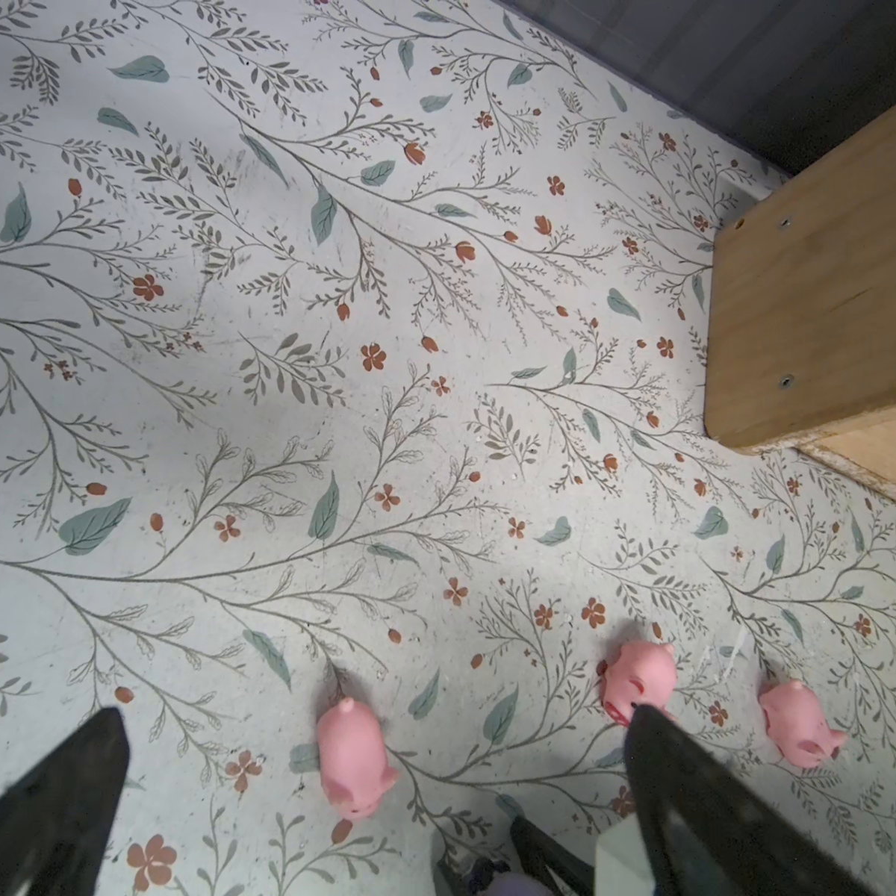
What lateral correction lines the TCP up with the pig @ (358, 756)?
0.6 centimetres to the left
Find the distance between the pig @ (358, 756) and the camera.
~22.2 centimetres
